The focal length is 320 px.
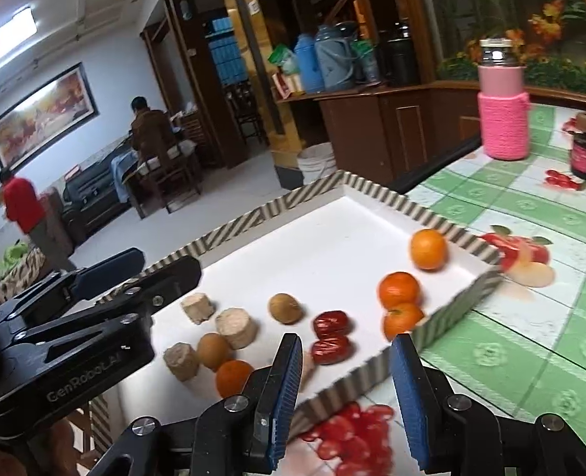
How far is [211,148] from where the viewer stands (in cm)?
375.4

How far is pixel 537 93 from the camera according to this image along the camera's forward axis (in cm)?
82.9

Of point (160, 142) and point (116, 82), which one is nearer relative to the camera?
point (160, 142)

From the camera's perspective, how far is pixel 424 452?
5.8 cm

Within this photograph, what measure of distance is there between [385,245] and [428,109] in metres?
1.283

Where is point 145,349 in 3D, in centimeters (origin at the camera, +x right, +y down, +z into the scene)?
(-5.7, 4.0, 10.5)

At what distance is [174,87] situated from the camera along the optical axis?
4248 mm

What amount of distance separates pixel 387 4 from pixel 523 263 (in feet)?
5.206

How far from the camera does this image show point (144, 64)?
13.297 ft

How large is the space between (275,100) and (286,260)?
1.858m

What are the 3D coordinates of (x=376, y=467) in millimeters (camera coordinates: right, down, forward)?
(43, 130, 140)

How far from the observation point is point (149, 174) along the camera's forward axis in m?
2.991

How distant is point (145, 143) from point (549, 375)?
11.103 feet

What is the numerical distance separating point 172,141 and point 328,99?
2159mm

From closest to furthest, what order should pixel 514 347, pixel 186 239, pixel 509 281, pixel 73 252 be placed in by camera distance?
1. pixel 514 347
2. pixel 509 281
3. pixel 186 239
4. pixel 73 252

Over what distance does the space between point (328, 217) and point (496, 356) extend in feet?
0.774

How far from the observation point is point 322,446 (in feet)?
0.533

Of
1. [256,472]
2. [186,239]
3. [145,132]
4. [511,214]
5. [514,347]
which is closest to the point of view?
[256,472]

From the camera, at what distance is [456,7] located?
955 mm

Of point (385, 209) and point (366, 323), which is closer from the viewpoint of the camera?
point (366, 323)

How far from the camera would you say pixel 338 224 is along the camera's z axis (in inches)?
13.54

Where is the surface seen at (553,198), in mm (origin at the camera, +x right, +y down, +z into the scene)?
(305, -55, 280)

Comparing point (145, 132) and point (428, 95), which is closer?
point (428, 95)
